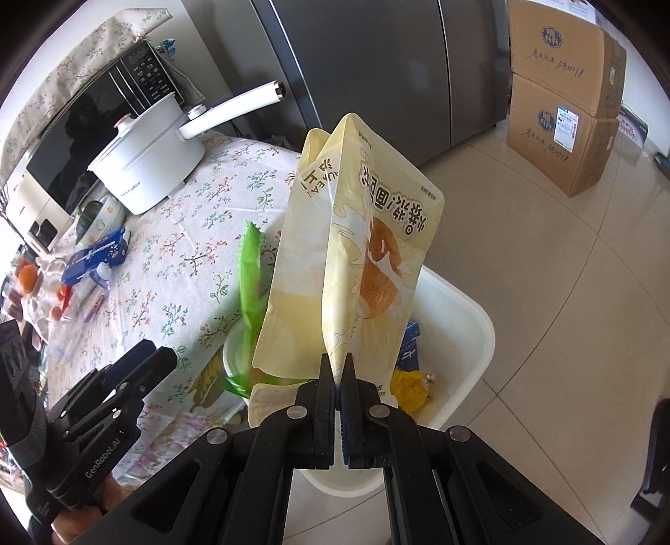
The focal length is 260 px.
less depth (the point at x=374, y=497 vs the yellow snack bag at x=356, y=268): the yellow snack bag at x=356, y=268
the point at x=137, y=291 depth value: 11.6 in
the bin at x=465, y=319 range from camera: 9.2 in
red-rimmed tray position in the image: no red-rimmed tray in view
